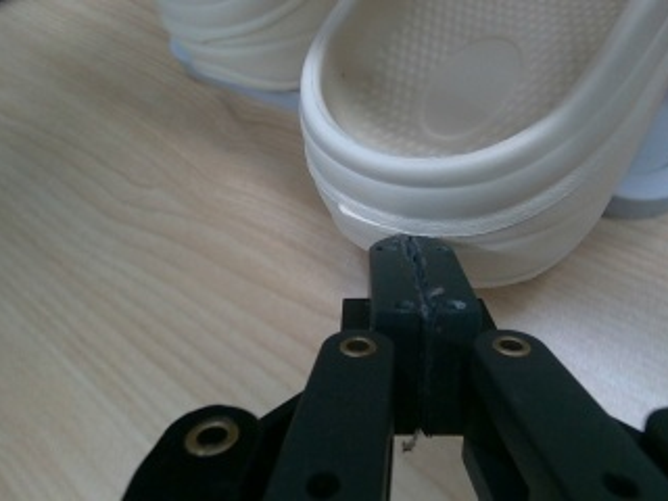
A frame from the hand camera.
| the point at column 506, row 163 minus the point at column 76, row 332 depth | -0.099m |
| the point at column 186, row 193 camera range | 0.205m |
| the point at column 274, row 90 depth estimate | 0.191m |
